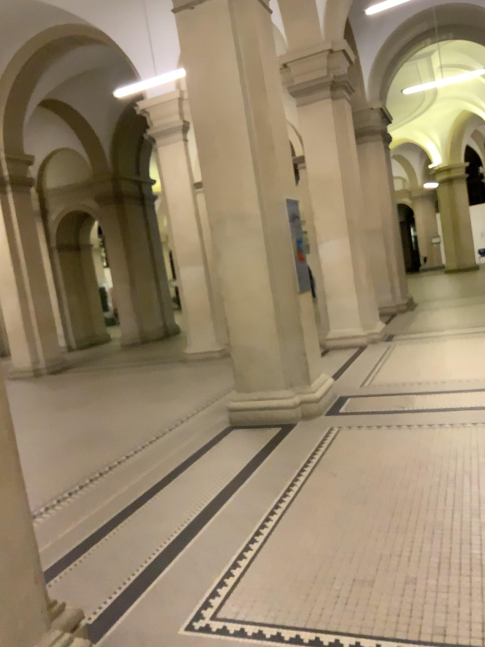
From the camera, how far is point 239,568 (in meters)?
2.65

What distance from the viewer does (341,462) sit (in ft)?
12.6

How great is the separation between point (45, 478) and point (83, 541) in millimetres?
1497

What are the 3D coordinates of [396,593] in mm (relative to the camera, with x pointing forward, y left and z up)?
(2279, -652, -1165)

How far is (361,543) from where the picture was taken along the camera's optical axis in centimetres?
273

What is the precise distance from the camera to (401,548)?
2621mm

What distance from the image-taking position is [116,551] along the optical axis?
3039 millimetres

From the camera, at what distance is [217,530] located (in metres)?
3.09

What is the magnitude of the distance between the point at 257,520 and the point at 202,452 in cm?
155

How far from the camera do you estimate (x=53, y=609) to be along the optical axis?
2105 mm

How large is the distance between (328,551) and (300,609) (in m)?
0.47

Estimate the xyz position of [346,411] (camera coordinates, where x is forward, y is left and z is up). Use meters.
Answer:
(4.98, -0.96, -0.88)

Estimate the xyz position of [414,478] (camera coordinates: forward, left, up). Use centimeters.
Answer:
(340, -108, -101)

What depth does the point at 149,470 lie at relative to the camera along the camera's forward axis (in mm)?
4414

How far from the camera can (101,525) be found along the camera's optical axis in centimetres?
341
